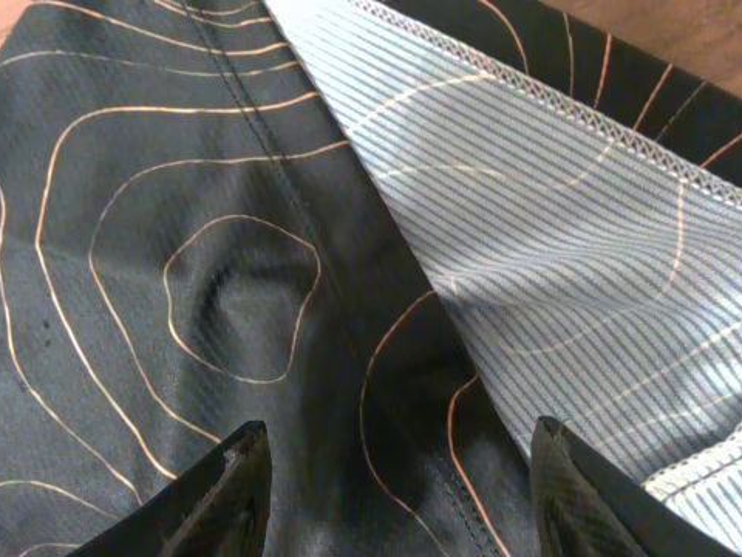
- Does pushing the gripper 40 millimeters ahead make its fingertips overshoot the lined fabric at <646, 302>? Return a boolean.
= True
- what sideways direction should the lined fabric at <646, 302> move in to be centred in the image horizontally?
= left
